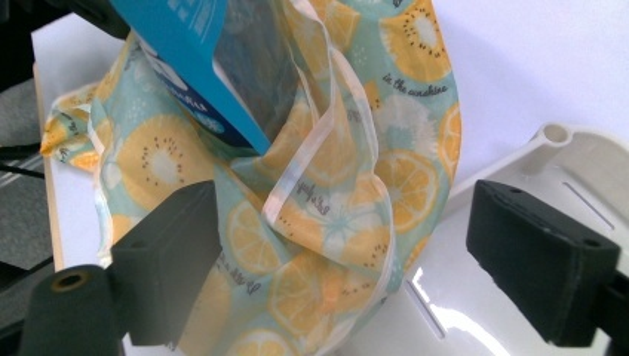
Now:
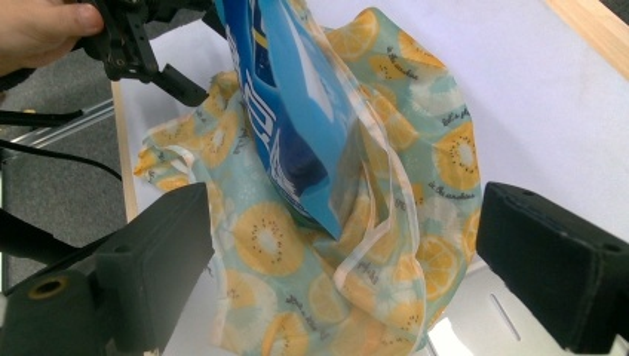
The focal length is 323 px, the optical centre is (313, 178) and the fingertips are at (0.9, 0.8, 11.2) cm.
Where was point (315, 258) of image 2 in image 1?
[232, 183]
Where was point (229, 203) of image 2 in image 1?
[117, 131]
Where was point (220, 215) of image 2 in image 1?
[108, 150]
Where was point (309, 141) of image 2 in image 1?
out of view
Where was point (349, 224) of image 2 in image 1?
[281, 136]
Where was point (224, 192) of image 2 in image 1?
[115, 120]
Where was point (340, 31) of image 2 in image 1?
out of view
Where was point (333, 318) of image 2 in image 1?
[267, 265]
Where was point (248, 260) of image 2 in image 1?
[141, 199]
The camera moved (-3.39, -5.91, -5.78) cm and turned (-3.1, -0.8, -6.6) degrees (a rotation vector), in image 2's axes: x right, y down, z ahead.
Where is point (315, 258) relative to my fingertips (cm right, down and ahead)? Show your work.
Match in image 1: (232, 183)
Lens distortion: small
With the camera's turn undone = (232, 183) rotated by (3.1, 0.8, 6.6) degrees = (238, 156)
Parallax in y = 156 - 258 = -102 px
Pixels from centre = 156 - 178 = -22 px
Depth = (focal length × move down - pixels from centre × move ahead) / parallax = (323 × (-5.91) - (-22) × (-5.78)) / (-102) = (-1908.93 - 127.16) / (-102) = -2036.09 / (-102) = 20.0 cm
Right of the camera = (x - centre x) × depth / focal length = (315 - 313) × 20.0 / 323 = 0.1 cm
Down from the camera = (y - centre y) × depth / focal length = (258 - 178) × 20.0 / 323 = 5.0 cm
Offset = (right, down, depth) - fingertips = (0.1, 5.0, 20.0) - (0.9, 0.8, 11.2) = (-0.8, 4.2, 8.8) cm
Between the fingers? no
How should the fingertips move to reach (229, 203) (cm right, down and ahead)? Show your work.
Match in image 1: (117, 131)
Lens distortion: small
With the camera's turn undone = (117, 131) rotated by (3.1, 0.8, 6.6) degrees = (129, 91)
Parallax in y = 91 - 203 = -112 px
Pixels from centre = 91 - 178 = -87 px
Depth = (focal length × move down - pixels from centre × move ahead) / parallax = (323 × (-5.91) - (-87) × (-5.78)) / (-112) = (-1908.93 - 502.86) / (-112) = -2411.79 / (-112) = 21.5 cm
Right of the camera = (x - centre x) × depth / focal length = (229 - 313) × 21.5 / 323 = -5.6 cm
Down from the camera = (y - centre y) × depth / focal length = (203 - 178) × 21.5 / 323 = 1.7 cm
Offset = (right, down, depth) - fingertips = (-5.6, 1.7, 21.5) - (0.9, 0.8, 11.2) = (-6.5, 0.9, 10.3) cm
Between the fingers? no
